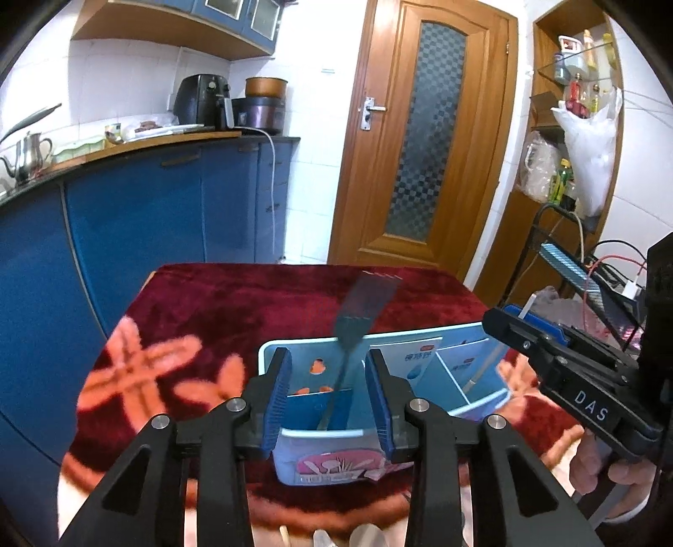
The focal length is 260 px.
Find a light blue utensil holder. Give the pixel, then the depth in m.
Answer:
[319,436], 0.101 m

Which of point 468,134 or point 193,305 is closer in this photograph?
point 193,305

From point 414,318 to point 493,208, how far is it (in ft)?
4.11

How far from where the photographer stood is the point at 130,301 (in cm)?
54.1

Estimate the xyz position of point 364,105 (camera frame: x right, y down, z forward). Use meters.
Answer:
(0.162, -0.898, 1.042)

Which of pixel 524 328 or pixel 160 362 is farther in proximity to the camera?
pixel 160 362

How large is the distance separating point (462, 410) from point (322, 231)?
1500 mm

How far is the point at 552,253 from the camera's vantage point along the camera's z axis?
390mm

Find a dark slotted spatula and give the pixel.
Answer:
(357, 312)

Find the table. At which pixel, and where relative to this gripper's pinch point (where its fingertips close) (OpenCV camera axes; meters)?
(210, 303), offset (-0.158, -0.015, 0.184)

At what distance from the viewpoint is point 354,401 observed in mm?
177

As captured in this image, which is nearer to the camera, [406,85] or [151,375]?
[151,375]

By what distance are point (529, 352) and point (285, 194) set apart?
148.6cm

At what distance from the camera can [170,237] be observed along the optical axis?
645mm

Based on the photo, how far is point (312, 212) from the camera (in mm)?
1503

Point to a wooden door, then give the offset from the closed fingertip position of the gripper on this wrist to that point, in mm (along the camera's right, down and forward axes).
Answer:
(421, 139), offset (456, -787, 974)

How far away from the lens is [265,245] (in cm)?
135.2

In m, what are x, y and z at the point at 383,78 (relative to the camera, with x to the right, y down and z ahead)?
(0.258, -1.026, 0.947)

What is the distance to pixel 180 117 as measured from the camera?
76.3 cm

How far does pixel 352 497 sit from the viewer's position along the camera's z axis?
0.495 ft

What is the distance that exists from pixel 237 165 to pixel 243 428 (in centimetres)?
100.1
